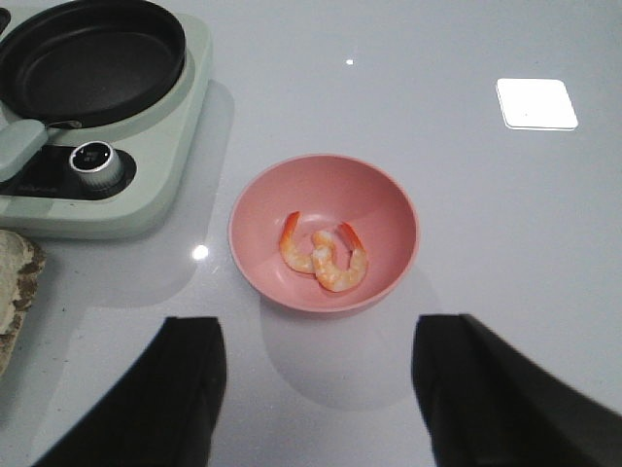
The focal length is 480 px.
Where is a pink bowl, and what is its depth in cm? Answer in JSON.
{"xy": [333, 190], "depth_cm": 39.1}
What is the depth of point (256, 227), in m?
0.369
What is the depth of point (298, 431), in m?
0.318
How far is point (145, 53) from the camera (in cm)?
45.6
